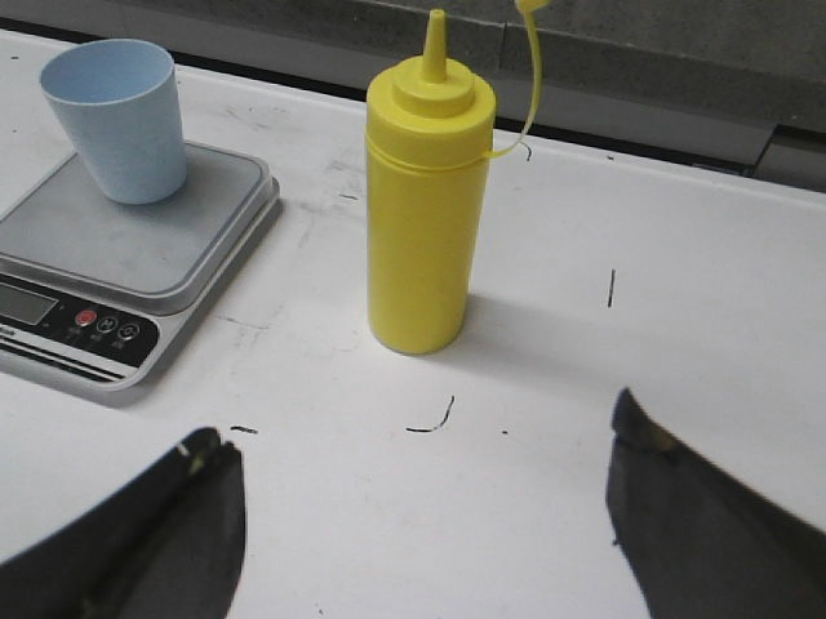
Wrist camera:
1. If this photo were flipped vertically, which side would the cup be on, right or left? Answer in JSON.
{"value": "left"}
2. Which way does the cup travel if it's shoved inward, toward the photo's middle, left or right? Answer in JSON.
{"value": "right"}
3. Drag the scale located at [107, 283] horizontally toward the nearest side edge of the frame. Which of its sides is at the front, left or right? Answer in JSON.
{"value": "left"}
